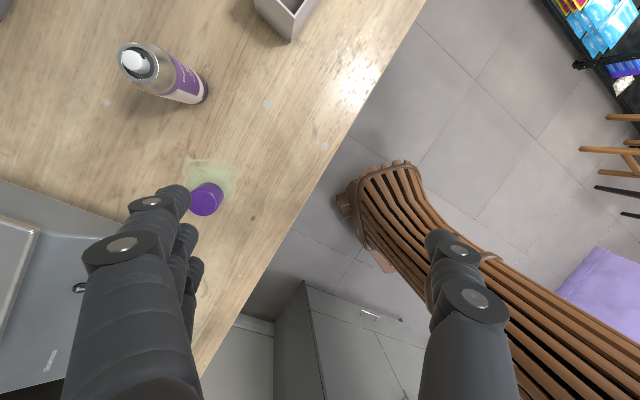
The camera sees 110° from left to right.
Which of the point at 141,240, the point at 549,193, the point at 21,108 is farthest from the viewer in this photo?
the point at 549,193

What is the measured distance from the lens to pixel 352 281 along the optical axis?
1559 millimetres

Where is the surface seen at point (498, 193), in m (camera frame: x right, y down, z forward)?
(1.237, -0.045, 1.562)

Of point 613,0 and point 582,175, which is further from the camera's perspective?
point 582,175

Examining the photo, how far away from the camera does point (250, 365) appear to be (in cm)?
121.7

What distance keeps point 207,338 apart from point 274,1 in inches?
23.53

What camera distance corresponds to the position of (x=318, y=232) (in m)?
1.394

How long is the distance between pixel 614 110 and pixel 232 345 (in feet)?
9.444

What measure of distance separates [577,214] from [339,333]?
2.095 meters

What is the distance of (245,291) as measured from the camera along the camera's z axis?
461mm

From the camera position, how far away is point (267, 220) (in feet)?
1.389

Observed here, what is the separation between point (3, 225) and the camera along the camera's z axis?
25.6cm

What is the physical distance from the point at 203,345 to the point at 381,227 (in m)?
0.750

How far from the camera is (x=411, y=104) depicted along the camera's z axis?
1257 mm

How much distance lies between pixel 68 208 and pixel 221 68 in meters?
0.307

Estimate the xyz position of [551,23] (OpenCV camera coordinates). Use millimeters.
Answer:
(1300, -991, 1266)

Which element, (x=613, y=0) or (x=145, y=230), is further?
(x=613, y=0)

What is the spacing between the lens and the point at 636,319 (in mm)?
1604

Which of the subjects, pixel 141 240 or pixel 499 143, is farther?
pixel 499 143

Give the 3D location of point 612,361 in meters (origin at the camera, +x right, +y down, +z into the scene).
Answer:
(0.533, 0.294, 0.411)

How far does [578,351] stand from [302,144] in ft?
2.144

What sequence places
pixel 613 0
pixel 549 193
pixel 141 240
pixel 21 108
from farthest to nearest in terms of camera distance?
pixel 549 193
pixel 613 0
pixel 21 108
pixel 141 240

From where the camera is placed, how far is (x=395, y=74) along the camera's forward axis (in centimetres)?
119.2
